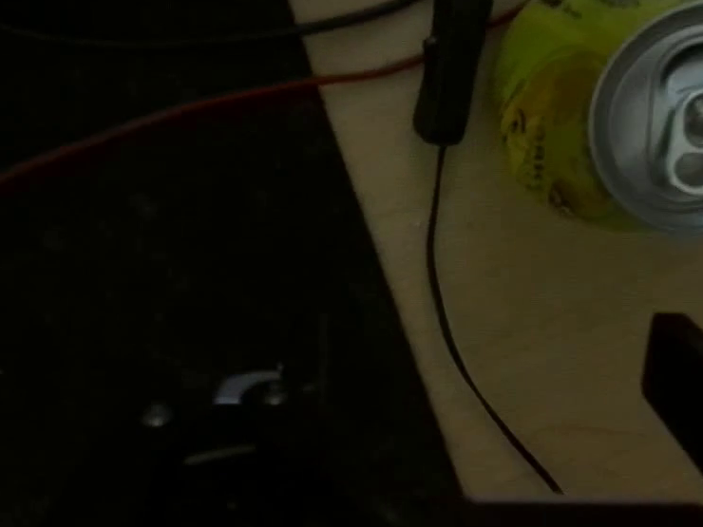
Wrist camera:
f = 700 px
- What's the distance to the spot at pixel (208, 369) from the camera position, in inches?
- 12.7 in.
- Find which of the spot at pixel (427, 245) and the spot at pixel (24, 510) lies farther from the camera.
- The spot at pixel (24, 510).
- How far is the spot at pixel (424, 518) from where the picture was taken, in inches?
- 3.3 in.
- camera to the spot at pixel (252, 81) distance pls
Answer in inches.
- 10.8 in.
